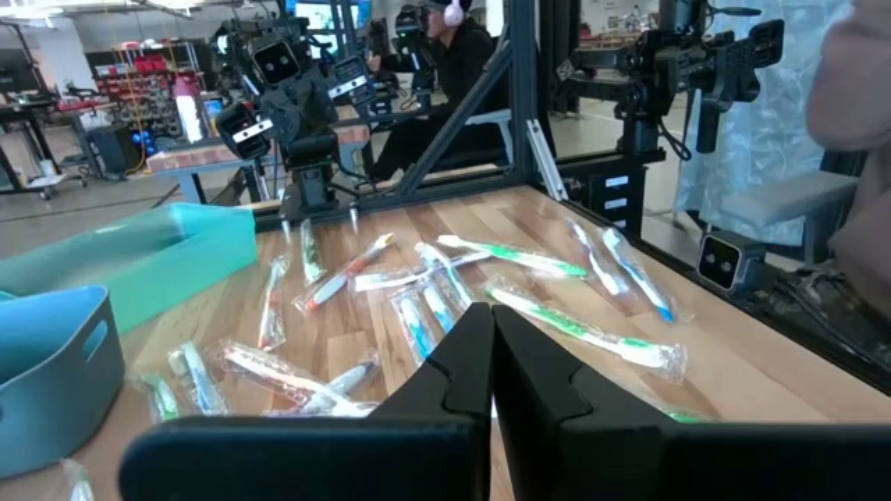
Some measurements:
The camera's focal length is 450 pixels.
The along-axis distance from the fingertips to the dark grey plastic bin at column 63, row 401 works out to 15.8 centimetres.
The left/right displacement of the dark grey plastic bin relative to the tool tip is 27.7 centimetres to the left.
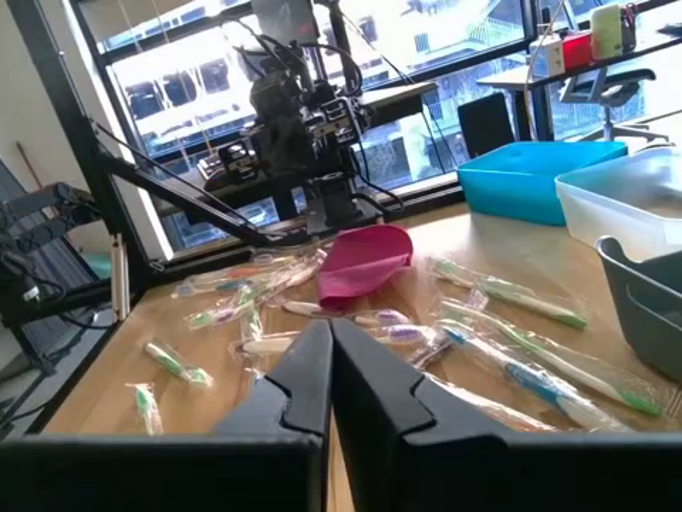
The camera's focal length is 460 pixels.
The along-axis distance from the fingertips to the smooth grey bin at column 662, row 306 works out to 14.5 centimetres.
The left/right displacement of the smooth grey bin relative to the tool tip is 20.5 centimetres to the right.
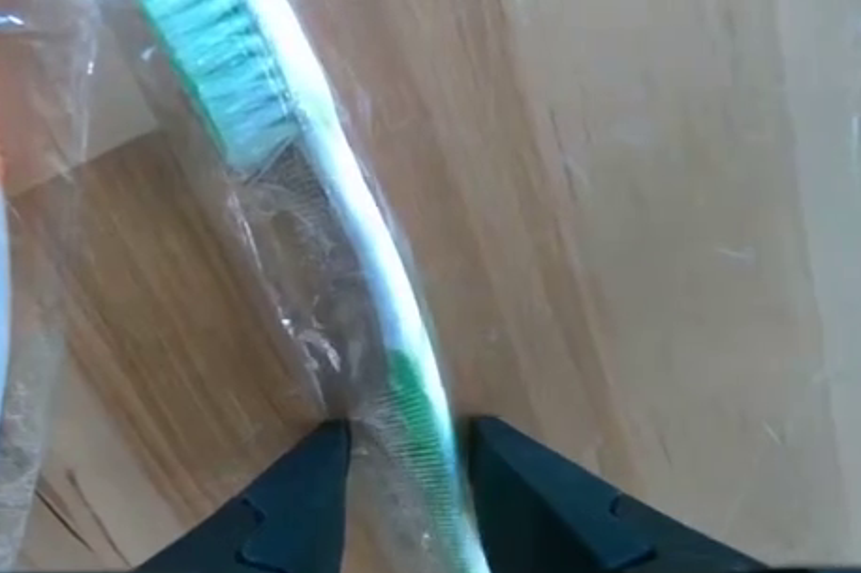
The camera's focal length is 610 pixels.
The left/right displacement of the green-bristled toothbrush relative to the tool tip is 2.7 centimetres to the left.
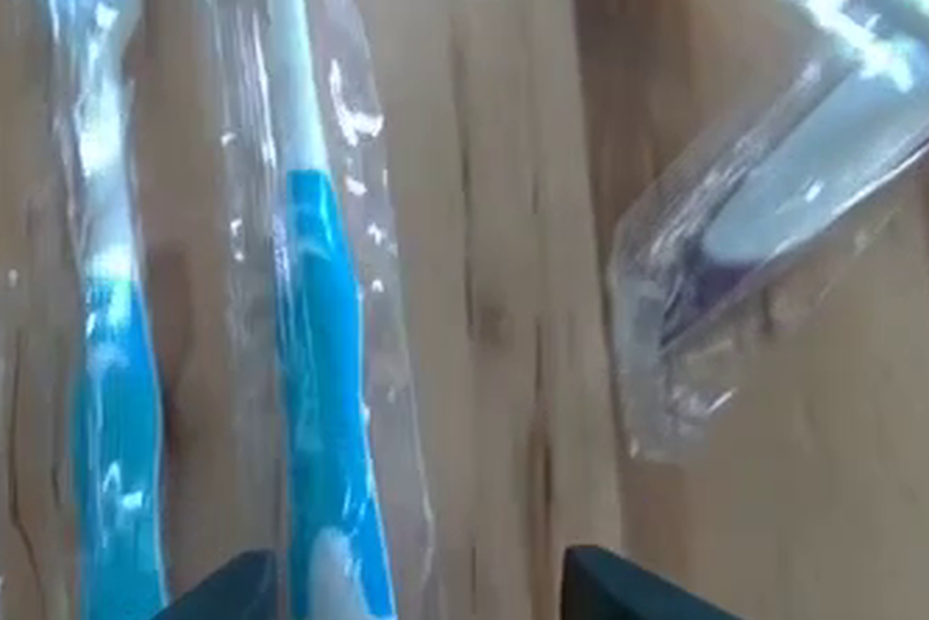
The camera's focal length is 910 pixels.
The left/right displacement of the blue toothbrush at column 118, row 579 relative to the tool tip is 4.0 centimetres to the left.
